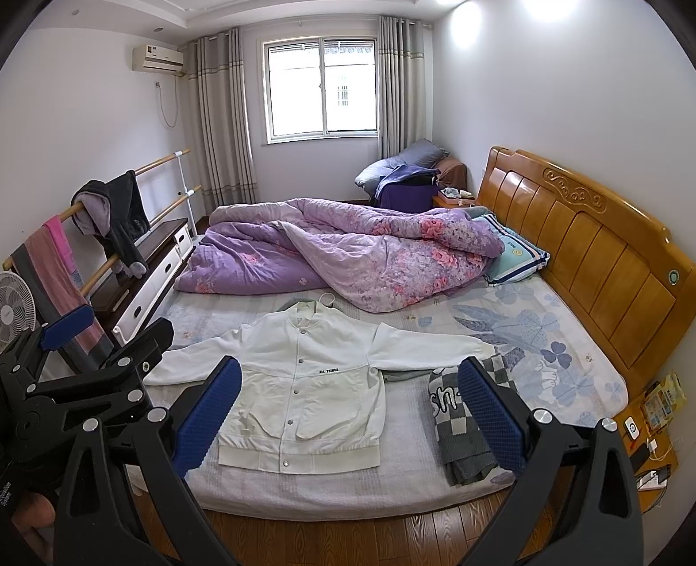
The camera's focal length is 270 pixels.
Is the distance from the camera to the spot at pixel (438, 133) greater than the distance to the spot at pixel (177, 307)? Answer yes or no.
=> yes
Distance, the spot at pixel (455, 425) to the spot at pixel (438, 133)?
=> 3.23 meters
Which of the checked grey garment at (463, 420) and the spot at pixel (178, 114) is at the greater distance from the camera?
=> the spot at pixel (178, 114)
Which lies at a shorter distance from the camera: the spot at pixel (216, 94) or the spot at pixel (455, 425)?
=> the spot at pixel (455, 425)
